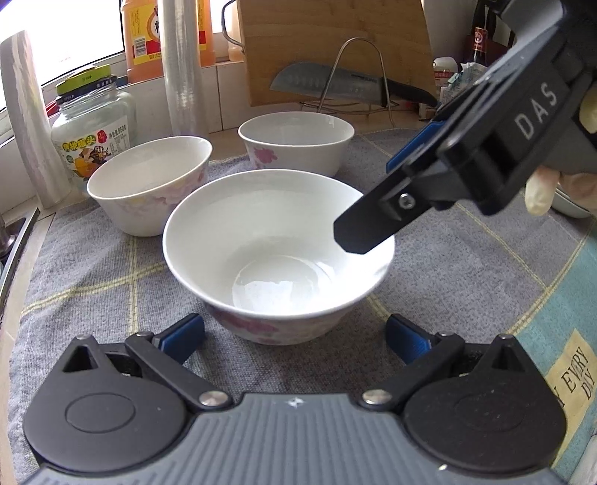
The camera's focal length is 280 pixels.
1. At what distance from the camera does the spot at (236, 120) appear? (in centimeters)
40.0 cm
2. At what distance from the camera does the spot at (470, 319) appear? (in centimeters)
15.1 cm
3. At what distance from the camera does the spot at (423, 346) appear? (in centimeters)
9.9 cm
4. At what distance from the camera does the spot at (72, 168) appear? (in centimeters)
23.3 cm
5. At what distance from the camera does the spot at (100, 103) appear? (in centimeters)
21.6 cm
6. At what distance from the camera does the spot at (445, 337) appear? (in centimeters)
8.8 cm
